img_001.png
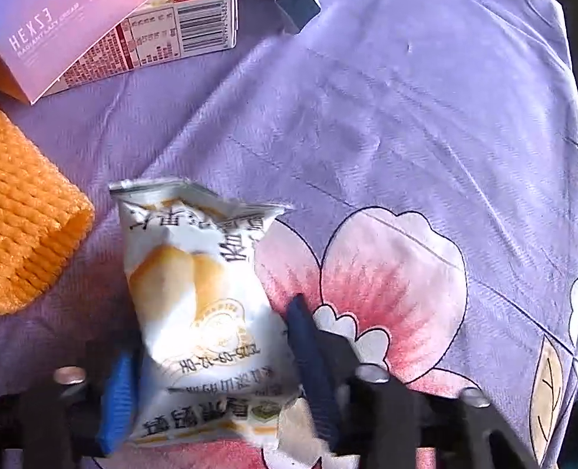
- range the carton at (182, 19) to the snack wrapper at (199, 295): 5.0 in.
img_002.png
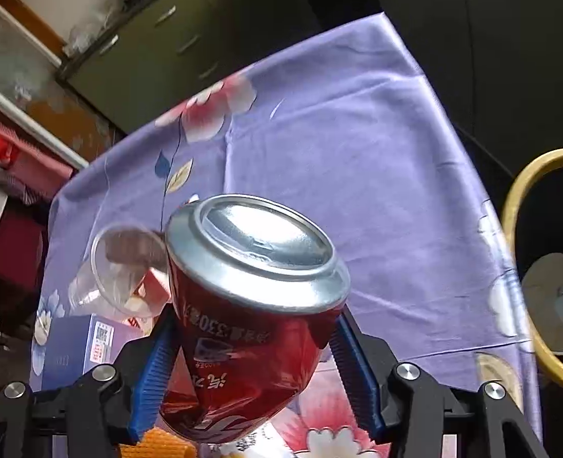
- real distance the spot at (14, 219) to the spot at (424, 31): 68.4 in.
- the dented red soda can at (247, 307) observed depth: 3.1 in.
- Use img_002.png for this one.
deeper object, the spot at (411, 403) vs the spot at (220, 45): The spot at (220, 45).
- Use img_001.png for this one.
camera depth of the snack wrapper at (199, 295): 3.7 in.
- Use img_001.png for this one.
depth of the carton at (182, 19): 5.5 in.
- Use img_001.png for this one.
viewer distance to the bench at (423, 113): 6.9 in.
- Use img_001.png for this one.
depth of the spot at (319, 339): 3.8 in.
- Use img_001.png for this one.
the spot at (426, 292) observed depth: 5.5 in.
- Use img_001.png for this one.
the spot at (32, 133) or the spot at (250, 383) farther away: The spot at (32, 133).
